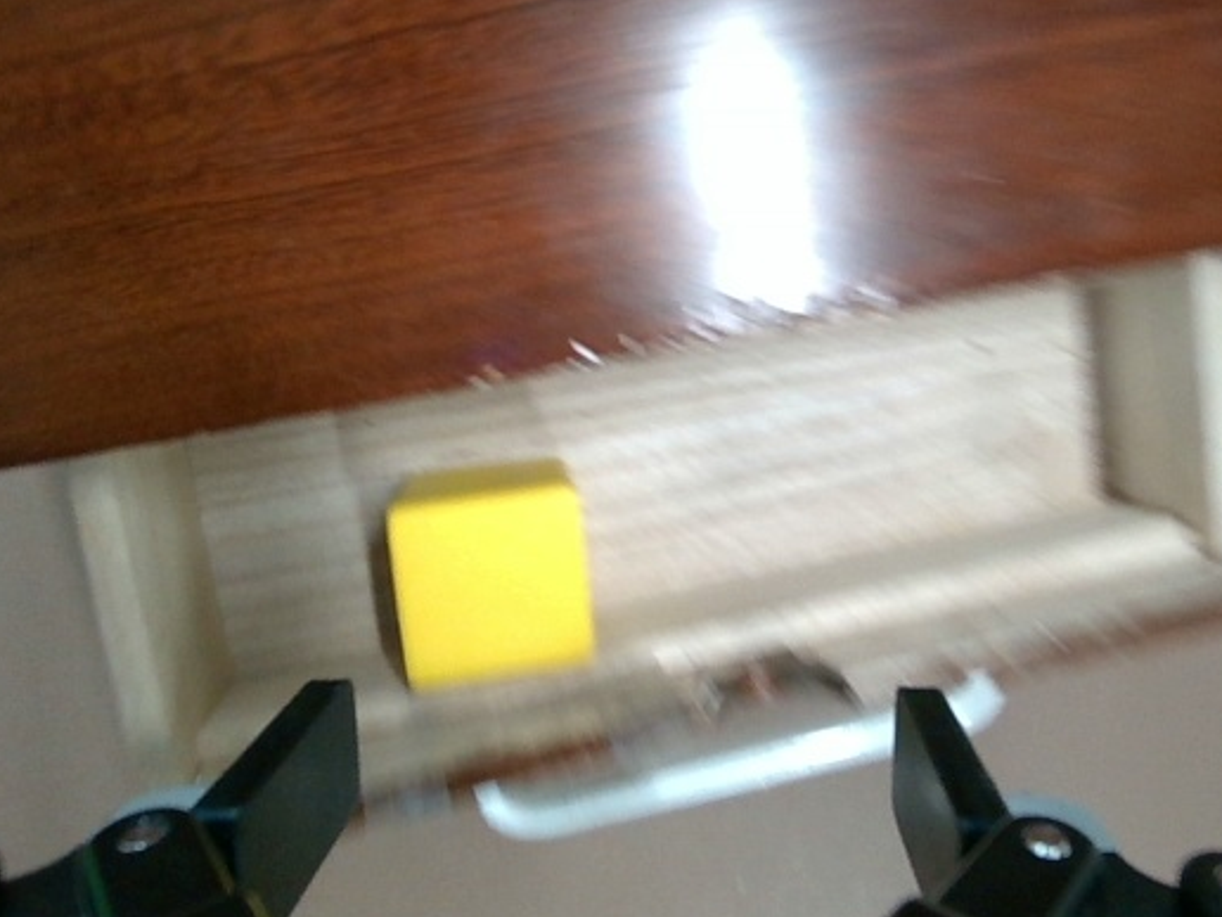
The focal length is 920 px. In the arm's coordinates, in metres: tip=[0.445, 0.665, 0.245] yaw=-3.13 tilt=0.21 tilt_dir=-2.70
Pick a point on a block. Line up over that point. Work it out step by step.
Block: pixel (489, 574)
Going straight down, the gripper lands at: (591, 584)
Error right in the image ~ -0.028 m
Error up in the image ~ 0.004 m
Image right, in the arm's axes = (cos(yaw), sin(yaw)) = (cos(-3.13), sin(-3.13)) = (-1.000, -0.012)
Image up, in the arm's axes = (-sin(yaw), cos(yaw)) = (0.012, -1.000)
Move = error right * image right + error up * image up = -0.028 * (-1.000, -0.012) + 0.004 * (0.012, -1.000) = (0.028, -0.004) m
Target = tip + move = (0.445, 0.665) + (0.028, -0.004) = (0.473, 0.661) m
Distance to move = sqrt(0.028**2 + (-0.004)**2) = 0.028 m
Lined up before the move (within 0.02 m)? 0.028 >= 0.02, so no
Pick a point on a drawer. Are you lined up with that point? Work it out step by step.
Drawer: pixel (879, 446)
Going straight down, the gripper lands at: (591, 584)
Error right in the image ~ 0.100 m
Error up in the image ~ 0.031 m
Image right, in the arm's axes = (cos(yaw), sin(yaw)) = (cos(-3.13), sin(-3.13)) = (-1.000, -0.012)
Image up, in the arm's axes = (-sin(yaw), cos(yaw)) = (0.012, -1.000)
Move = error right * image right + error up * image up = 0.100 * (-1.000, -0.012) + 0.031 * (0.012, -1.000) = (-0.100, -0.032) m
Target = tip + move = (0.445, 0.665) + (-0.100, -0.032) = (0.345, 0.633) m
Distance to move = sqrt((-0.100)**2 + (-0.032)**2) = 0.105 m
Lined up (within 0.02 m)? 0.105 >= 0.02, so no
